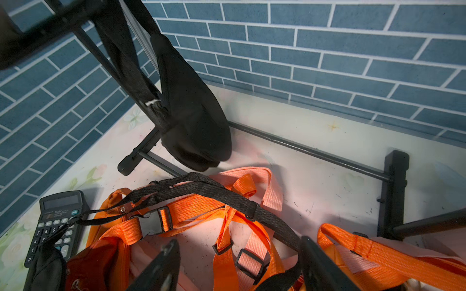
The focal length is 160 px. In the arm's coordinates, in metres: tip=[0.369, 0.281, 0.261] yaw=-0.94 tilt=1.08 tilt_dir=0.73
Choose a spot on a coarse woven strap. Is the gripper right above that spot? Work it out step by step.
Coarse woven strap: pixel (398, 264)
Where the gripper would land: (260, 263)
Offset right in the picture ≈ 0.188 m
Offset up in the picture ≈ -0.001 m
Picture right, in the arm's axes = (cos(yaw), sin(yaw)) = (cos(-0.94), sin(-0.94)) = (0.590, -0.808)
Picture up, in the arm's axes = (-sin(yaw), cos(yaw)) = (0.808, 0.590)
Move = offset right × picture right + offset up × picture up = 0.188 × (0.590, -0.808) + (-0.001) × (0.808, 0.590) = (0.110, -0.152) m
Target = tip + move = (0.369, 0.281) + (0.110, -0.152) = (0.479, 0.129) m
Distance to move = √(0.110² + (-0.152)²) = 0.188 m
Lined up (within 0.02 m)? 0.188 ≥ 0.02, so no
